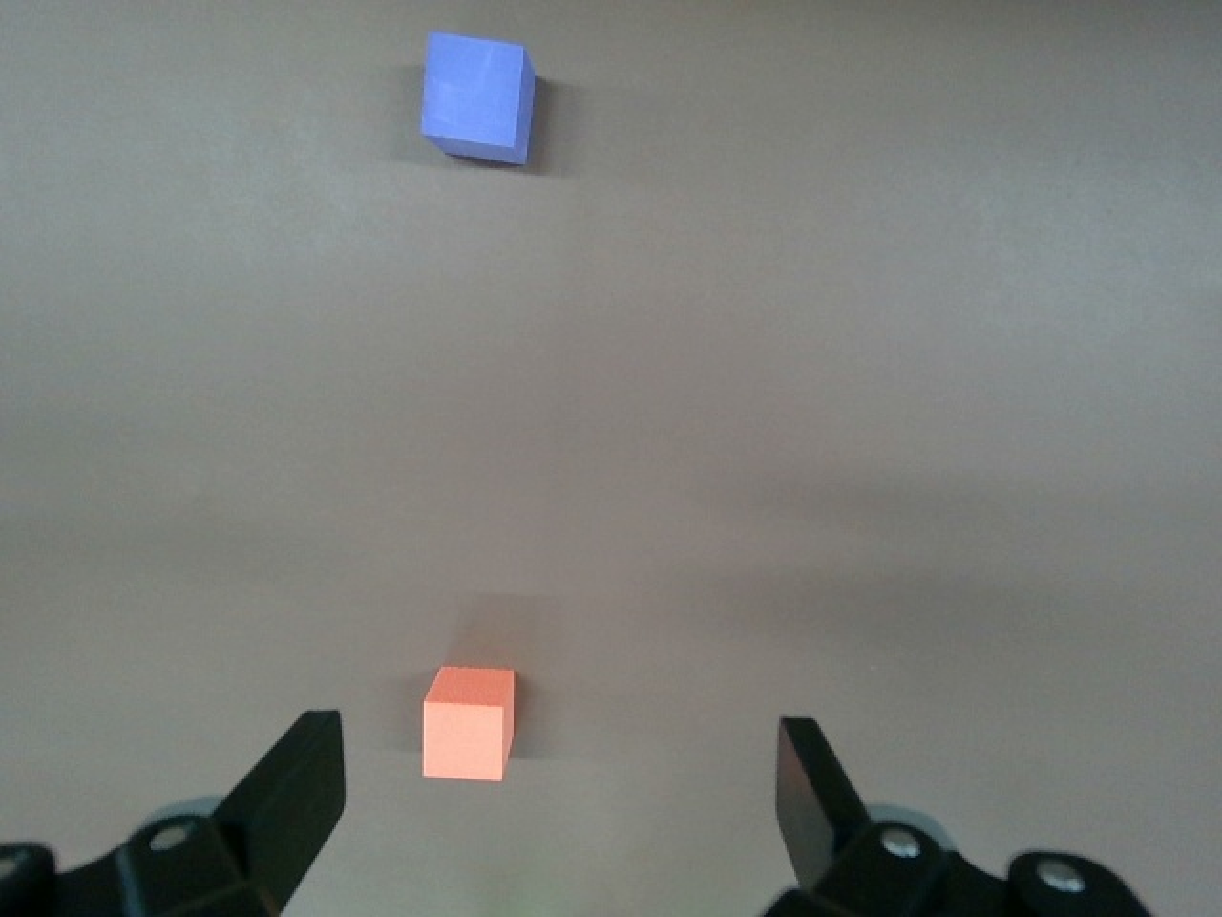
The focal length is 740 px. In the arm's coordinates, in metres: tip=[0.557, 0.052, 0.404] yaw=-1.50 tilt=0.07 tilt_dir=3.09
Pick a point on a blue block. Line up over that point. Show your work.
Blue block: at (478, 77)
Where the gripper would land: (600, 440)
Offset right in the picture ≈ -0.071 m
Offset up in the picture ≈ 0.239 m
Picture right, in the arm's axes = (cos(yaw), sin(yaw)) = (cos(-1.50), sin(-1.50)) = (0.071, -0.997)
Picture up, in the arm's axes = (-sin(yaw), cos(yaw)) = (0.997, 0.071)
Move = offset right * picture right + offset up * picture up = -0.071 * (0.071, -0.997) + 0.239 * (0.997, 0.071) = (0.233, 0.088) m
Goal = tip + move = (0.557, 0.052) + (0.233, 0.088) = (0.790, 0.140) m
Length of the move = sqrt(0.233^2 + 0.088^2) = 0.249 m
Lined up before moving (within 0.02 m)? 0.249 >= 0.02, so no
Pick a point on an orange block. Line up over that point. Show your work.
Orange block: at (468, 702)
Where the gripper would land: (600, 440)
Offset right in the picture ≈ -0.101 m
Offset up in the picture ≈ -0.192 m
Picture right, in the arm's axes = (cos(yaw), sin(yaw)) = (cos(-1.50), sin(-1.50)) = (0.071, -0.997)
Picture up, in the arm's axes = (-sin(yaw), cos(yaw)) = (0.997, 0.071)
Move = offset right * picture right + offset up * picture up = -0.101 * (0.071, -0.997) + (-0.192) * (0.997, 0.071) = (-0.199, 0.087) m
Goal = tip + move = (0.557, 0.052) + (-0.199, 0.087) = (0.358, 0.139) m
Length of the move = sqrt((-0.199)^2 + 0.087^2) = 0.217 m
Lined up before moving (within 0.02 m)? 0.217 >= 0.02, so no
